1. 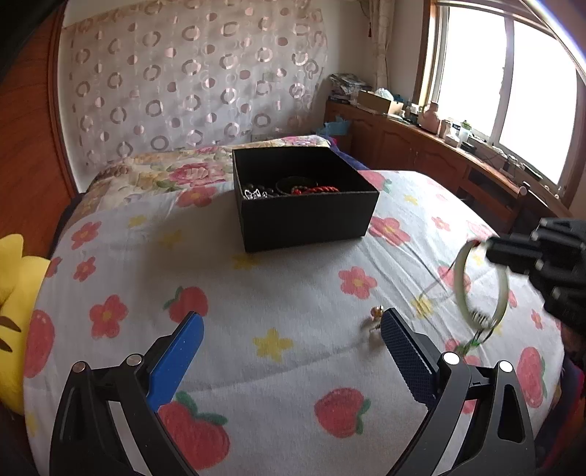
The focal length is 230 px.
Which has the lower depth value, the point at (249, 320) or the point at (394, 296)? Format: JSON {"answer": "point at (249, 320)"}
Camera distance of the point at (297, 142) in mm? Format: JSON {"answer_mm": 1226}
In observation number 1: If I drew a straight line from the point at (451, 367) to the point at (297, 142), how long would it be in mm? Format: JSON {"answer_mm": 1347}
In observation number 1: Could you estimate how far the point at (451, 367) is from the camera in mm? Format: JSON {"answer_mm": 57}
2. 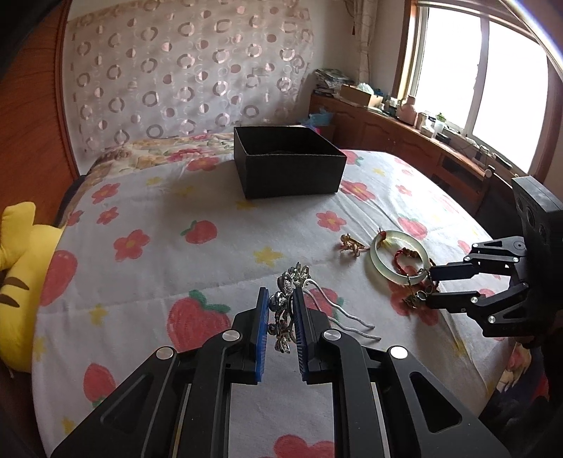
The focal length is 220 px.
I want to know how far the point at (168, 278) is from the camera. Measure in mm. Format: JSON {"answer_mm": 165}
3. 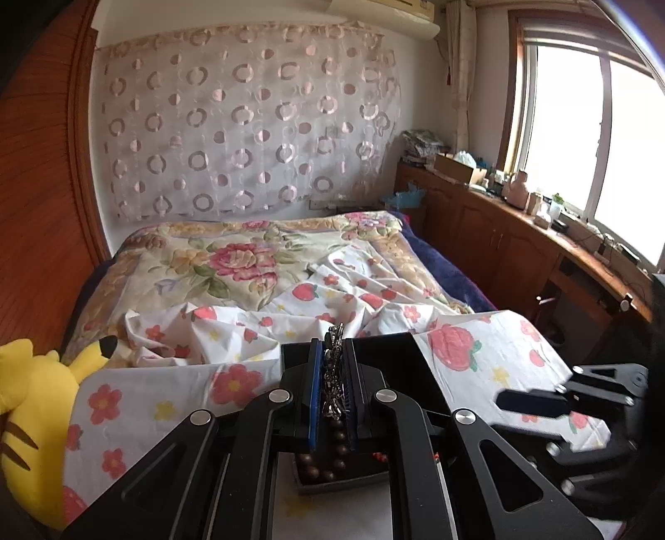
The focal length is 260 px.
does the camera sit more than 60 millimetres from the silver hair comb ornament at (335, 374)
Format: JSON {"answer": true}
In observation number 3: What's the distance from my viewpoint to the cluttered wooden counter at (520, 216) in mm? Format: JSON {"answer_mm": 1100}
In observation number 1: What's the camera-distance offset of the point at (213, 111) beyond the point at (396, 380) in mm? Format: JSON {"answer_mm": 1442}
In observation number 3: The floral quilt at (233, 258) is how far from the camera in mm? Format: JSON {"answer_mm": 930}
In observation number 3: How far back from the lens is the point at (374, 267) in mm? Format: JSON {"answer_mm": 957}
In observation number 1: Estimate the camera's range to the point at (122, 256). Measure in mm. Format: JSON {"answer_mm": 186}
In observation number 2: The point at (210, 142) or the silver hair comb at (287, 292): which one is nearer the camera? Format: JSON {"answer": "silver hair comb at (287, 292)"}
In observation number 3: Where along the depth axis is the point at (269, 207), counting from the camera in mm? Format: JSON {"answer_mm": 1886}
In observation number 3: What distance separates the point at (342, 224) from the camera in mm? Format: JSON {"answer_mm": 1242}
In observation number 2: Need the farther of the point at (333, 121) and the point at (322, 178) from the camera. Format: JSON {"answer": "point at (333, 121)"}
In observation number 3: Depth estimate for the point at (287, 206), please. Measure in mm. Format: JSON {"answer_mm": 1929}
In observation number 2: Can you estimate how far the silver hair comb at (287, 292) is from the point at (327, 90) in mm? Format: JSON {"answer_mm": 2300}
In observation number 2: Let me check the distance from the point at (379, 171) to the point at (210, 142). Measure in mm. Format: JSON {"answer_mm": 1035}
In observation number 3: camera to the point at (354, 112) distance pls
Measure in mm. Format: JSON {"answer_mm": 1612}
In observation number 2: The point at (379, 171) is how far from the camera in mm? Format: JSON {"answer_mm": 379}
